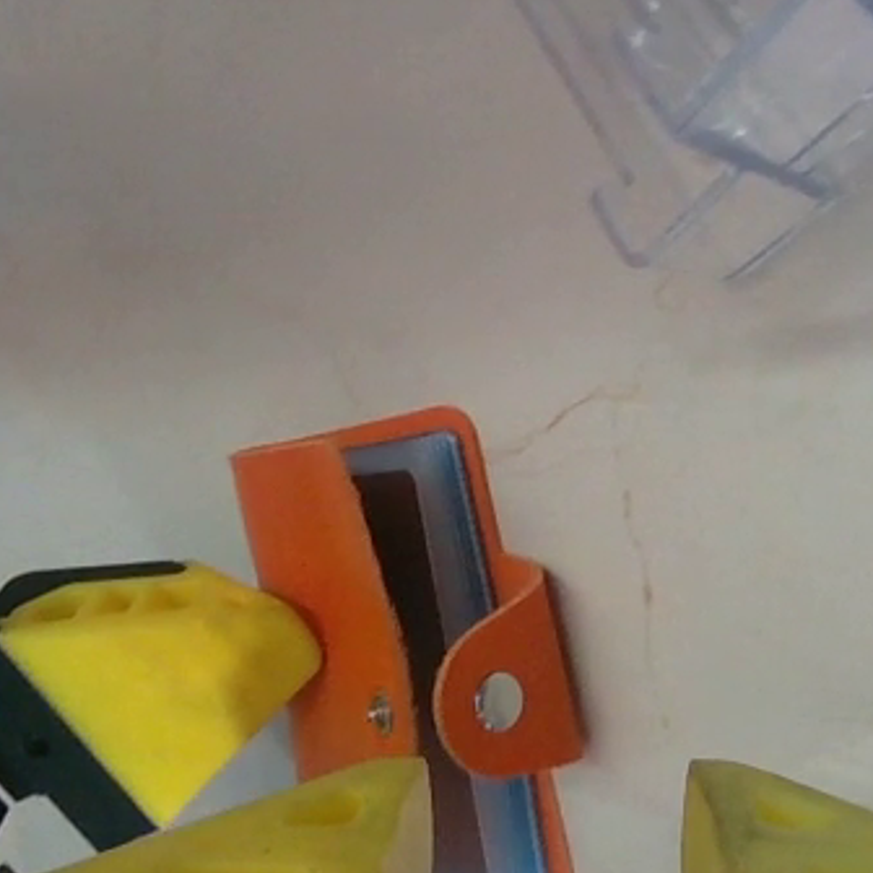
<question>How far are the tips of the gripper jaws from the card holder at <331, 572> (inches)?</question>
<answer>5.1</answer>
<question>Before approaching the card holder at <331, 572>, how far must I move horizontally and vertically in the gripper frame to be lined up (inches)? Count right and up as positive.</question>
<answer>-1.8, -1.9</answer>
